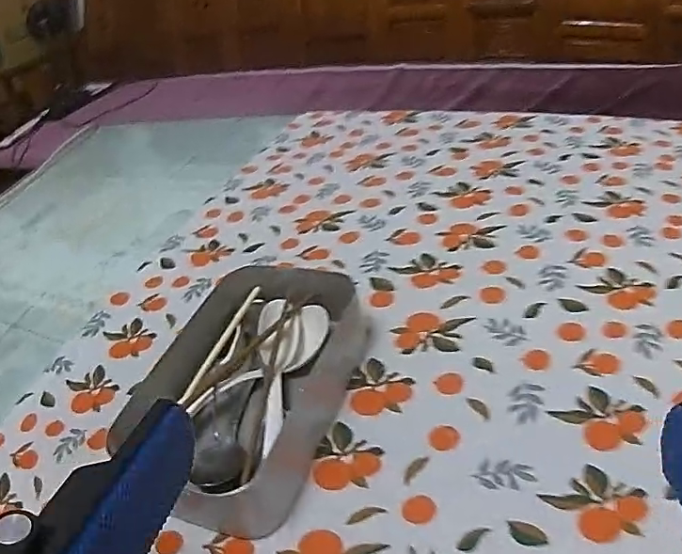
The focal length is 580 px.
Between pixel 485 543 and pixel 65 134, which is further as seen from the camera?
pixel 65 134

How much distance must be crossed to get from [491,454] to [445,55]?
123.1cm

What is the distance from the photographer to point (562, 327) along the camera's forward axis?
16.84 inches

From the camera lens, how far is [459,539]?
310 mm

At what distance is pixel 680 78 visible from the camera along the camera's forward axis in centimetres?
104.2

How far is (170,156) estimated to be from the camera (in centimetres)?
88.8

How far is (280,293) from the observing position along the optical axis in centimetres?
48.9

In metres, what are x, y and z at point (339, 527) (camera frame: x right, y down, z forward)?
(-0.005, 0.154, 0.335)

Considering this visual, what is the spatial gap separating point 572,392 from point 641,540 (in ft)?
0.407

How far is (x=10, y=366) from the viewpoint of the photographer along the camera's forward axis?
1.758 feet

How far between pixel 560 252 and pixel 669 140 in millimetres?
292

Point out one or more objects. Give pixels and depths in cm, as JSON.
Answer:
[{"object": "tray", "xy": [294, 429], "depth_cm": 35.2}]

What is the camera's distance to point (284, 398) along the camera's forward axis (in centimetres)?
42.1

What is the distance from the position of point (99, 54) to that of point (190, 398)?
1.901 m

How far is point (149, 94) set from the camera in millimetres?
1658

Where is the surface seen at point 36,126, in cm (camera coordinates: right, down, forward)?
(-98.7, -45.5, 162.2)

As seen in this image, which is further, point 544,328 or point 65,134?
point 65,134

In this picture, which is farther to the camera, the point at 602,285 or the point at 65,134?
the point at 65,134
